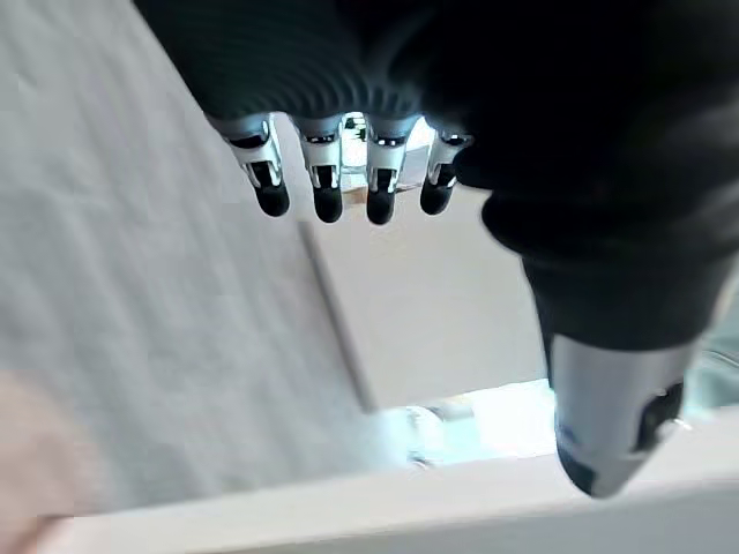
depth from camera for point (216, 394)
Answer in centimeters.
100.8
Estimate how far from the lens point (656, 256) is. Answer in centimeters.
6.5
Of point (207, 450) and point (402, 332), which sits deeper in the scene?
point (402, 332)
